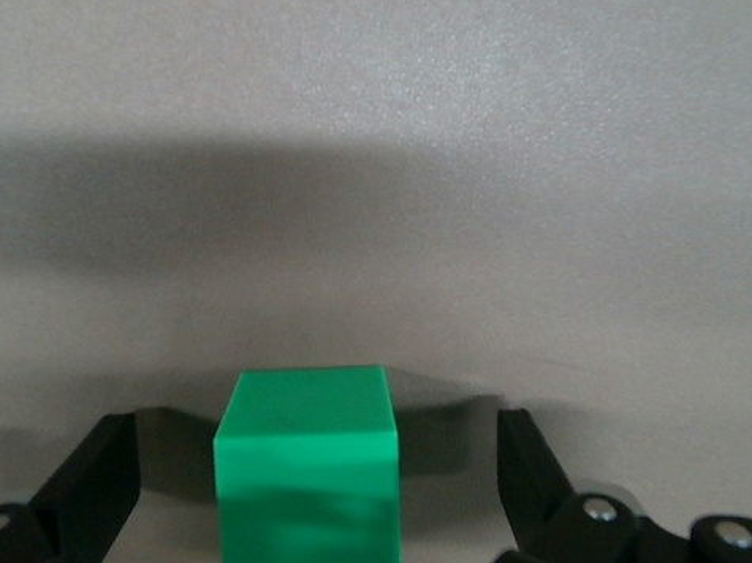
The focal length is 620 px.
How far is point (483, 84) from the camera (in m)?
0.137
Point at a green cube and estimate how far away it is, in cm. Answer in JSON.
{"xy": [307, 475], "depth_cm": 11.1}
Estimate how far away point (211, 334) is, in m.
0.141
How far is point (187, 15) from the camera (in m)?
0.133
